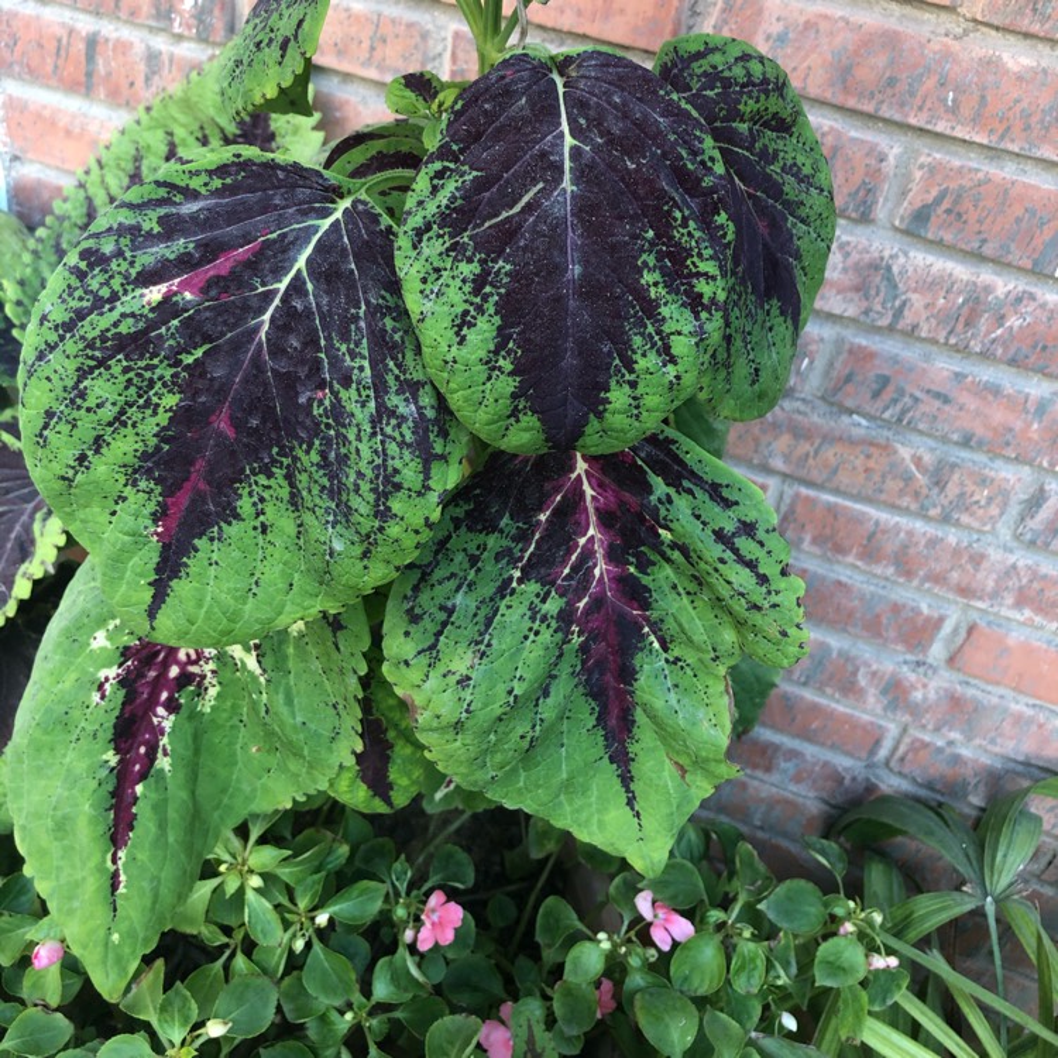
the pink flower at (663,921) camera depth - 62.0 centimeters.
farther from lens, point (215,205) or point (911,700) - Point (911,700).
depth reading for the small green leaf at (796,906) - 63.2 centimeters.
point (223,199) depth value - 45.2 centimeters.
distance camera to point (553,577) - 50.8 centimeters.
